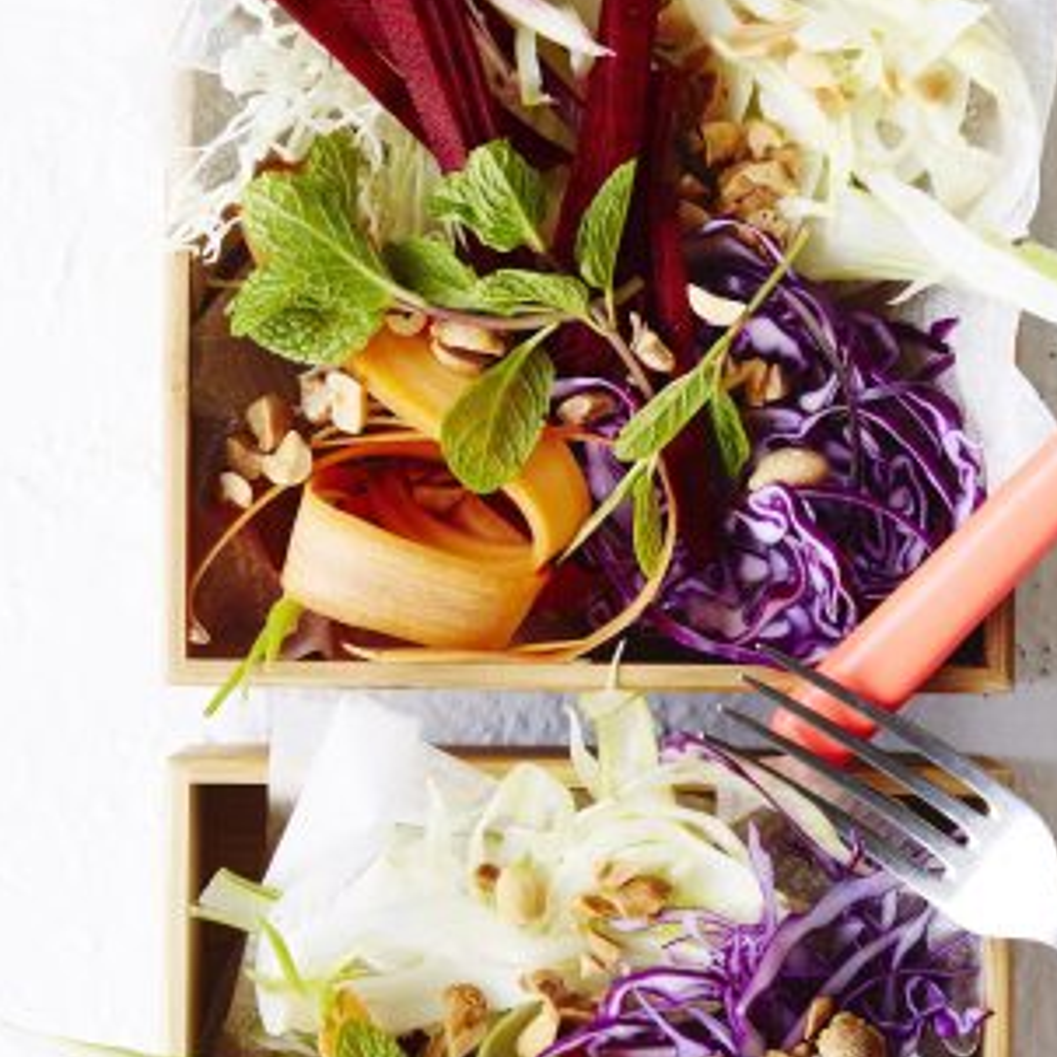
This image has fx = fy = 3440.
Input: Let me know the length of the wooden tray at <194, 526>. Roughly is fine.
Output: 0.16 metres
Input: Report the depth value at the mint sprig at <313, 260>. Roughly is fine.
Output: 0.62 metres
